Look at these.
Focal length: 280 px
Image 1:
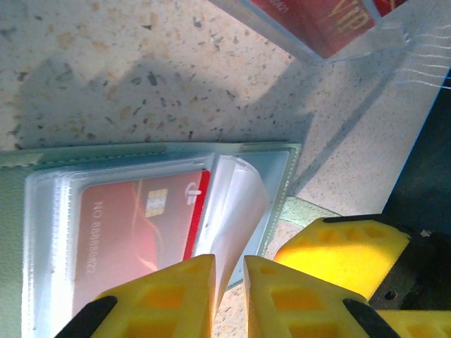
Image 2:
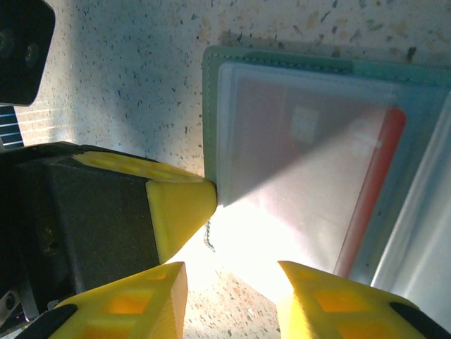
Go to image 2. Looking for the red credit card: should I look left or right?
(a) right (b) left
a
